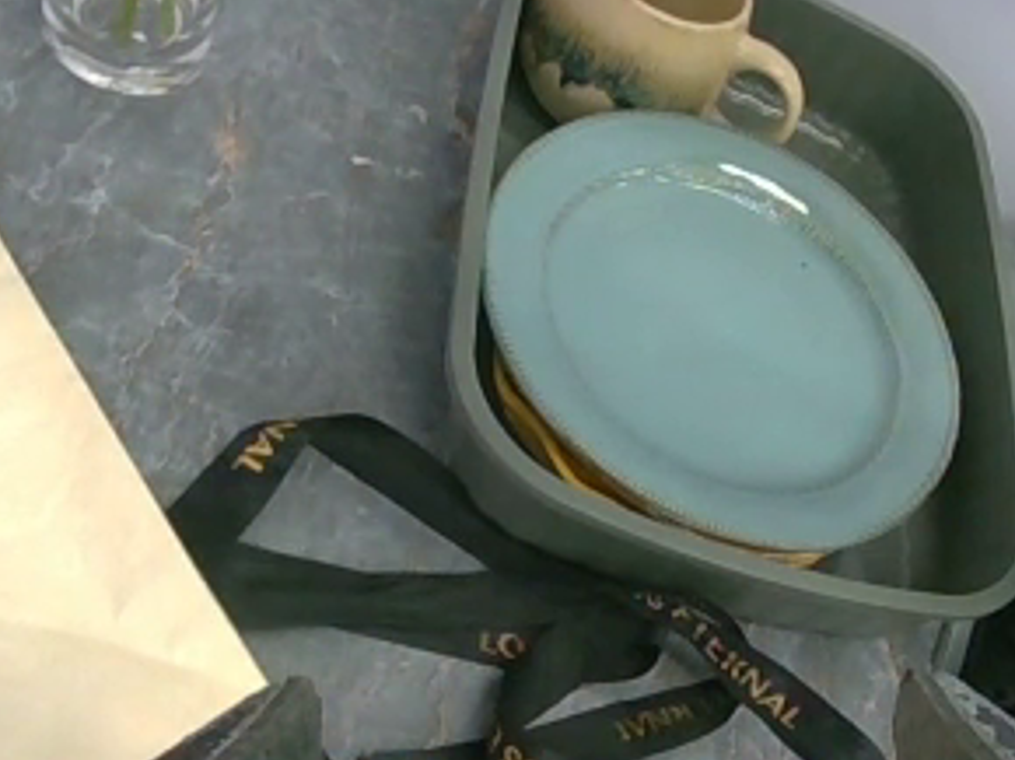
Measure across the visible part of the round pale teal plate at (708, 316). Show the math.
Real span ~ 21.6 cm
Edge pixels: (516, 169), (928, 489)
Span in the image = sqrt((928 - 516)**2 + (489 - 169)**2) = 522 px
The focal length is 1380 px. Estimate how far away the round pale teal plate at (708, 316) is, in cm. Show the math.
Distance = focal length * real span / span in the image = 1380 * 21.6 / 522 = 57.1 cm
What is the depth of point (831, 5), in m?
0.70
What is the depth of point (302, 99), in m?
0.61
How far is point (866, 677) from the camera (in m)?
0.57
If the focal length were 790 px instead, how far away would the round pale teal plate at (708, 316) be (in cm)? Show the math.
Distance = focal length * real span / span in the image = 790 * 21.6 / 522 = 32.7 cm
